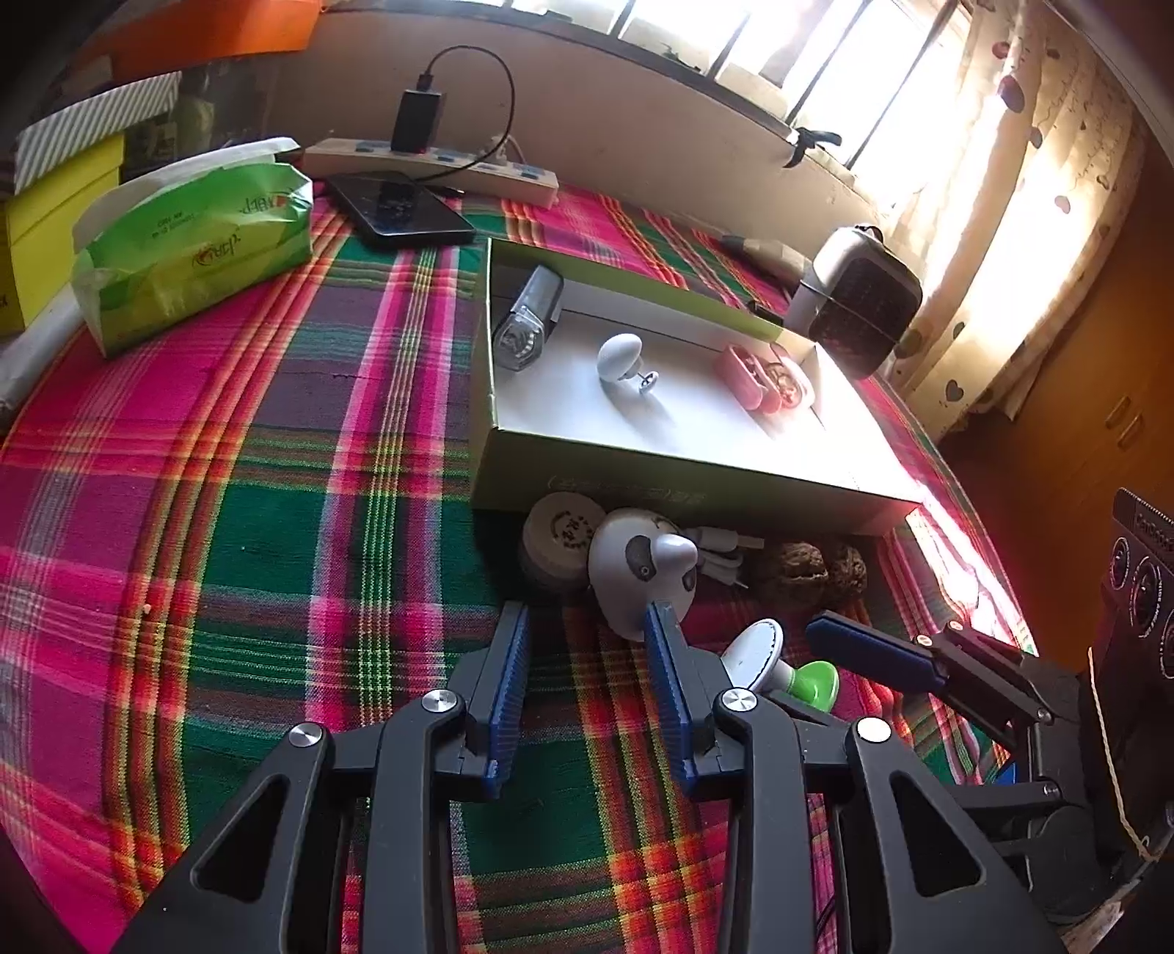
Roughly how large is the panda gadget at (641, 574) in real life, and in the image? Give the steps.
Actual size ≈ 4.0 cm
Opposite edges: (636, 640), (646, 510)
Size in pixels = √((646 − 636)² + (640 − 510)²) = 130 px
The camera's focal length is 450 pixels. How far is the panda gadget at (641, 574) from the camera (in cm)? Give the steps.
Depth = focal length × actual size / size in pixels = 450 × 4.0 / 130 = 13.8 cm
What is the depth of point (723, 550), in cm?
16.1
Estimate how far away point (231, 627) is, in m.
0.093
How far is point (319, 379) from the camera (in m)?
0.154
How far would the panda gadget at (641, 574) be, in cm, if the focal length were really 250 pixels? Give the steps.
Depth = focal length × actual size / size in pixels = 250 × 4.0 / 130 = 7.7 cm
